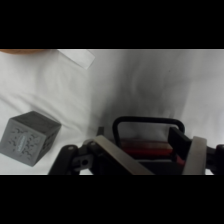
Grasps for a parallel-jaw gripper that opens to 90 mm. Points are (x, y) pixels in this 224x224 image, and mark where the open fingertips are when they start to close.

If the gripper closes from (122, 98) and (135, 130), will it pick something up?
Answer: Yes

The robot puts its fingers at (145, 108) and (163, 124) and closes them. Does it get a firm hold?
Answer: No

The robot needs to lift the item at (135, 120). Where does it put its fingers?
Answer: [[139, 105], [143, 126]]

